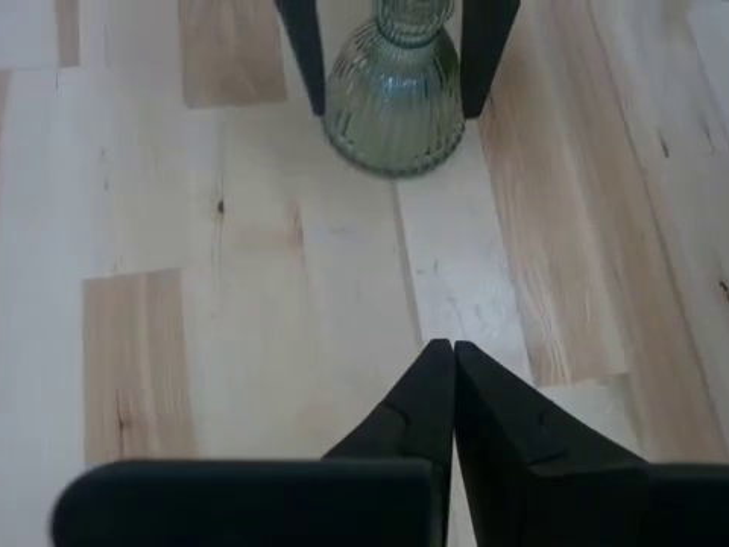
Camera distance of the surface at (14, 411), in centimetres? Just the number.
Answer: 19.6
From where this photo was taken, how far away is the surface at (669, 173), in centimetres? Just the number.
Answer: 23.2
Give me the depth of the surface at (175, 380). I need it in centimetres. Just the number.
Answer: 20.1
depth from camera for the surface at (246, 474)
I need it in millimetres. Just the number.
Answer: 36
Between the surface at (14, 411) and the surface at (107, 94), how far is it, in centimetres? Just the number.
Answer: 13.7
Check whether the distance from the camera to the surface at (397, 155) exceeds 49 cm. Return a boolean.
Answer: false
